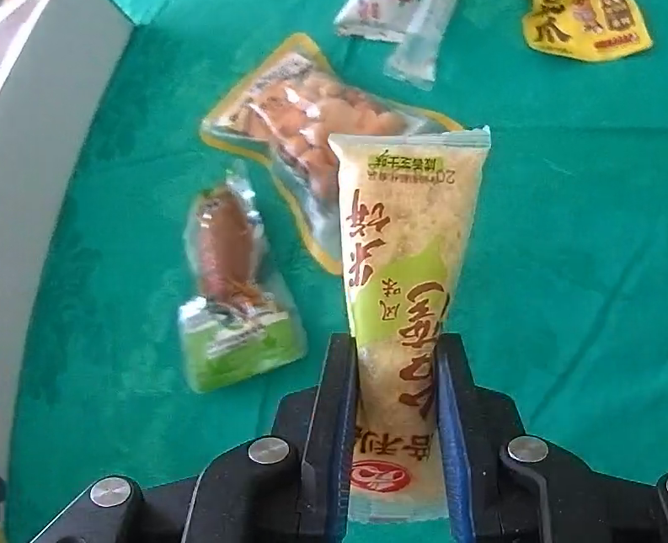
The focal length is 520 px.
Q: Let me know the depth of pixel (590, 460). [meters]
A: Roughly 0.174 meters
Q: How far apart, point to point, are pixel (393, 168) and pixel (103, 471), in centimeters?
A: Roughly 27.5 centimeters
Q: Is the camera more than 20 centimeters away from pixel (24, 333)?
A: Yep
